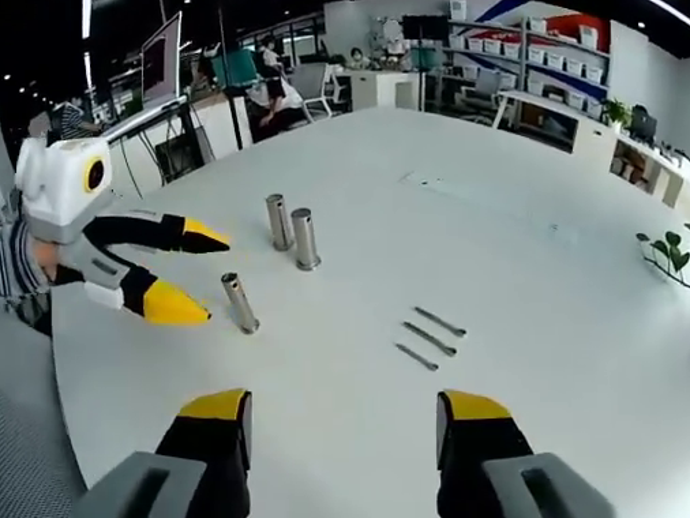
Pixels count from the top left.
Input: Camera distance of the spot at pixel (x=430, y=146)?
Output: Roughly 24.2 inches
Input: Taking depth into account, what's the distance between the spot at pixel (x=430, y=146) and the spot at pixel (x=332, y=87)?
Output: Roughly 136.0 inches
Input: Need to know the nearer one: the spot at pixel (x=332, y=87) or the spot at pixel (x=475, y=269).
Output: The spot at pixel (x=475, y=269)
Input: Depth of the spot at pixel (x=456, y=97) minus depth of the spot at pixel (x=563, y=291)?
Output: Roughly 154.1 inches
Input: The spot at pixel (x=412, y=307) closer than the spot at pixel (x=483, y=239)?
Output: Yes
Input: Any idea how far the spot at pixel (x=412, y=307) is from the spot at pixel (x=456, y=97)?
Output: Roughly 204.3 inches
